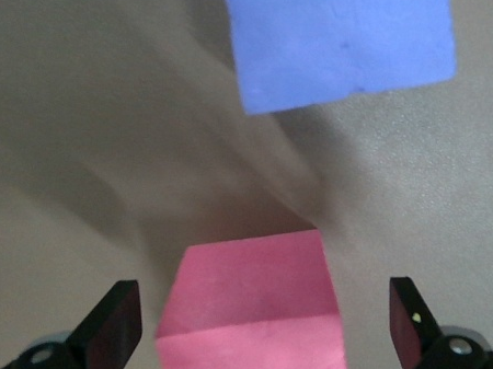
Q: How far would the fingers have to move in a straight line to touch the pink block at <254, 313>? A rough figure will do.
A: 27 mm
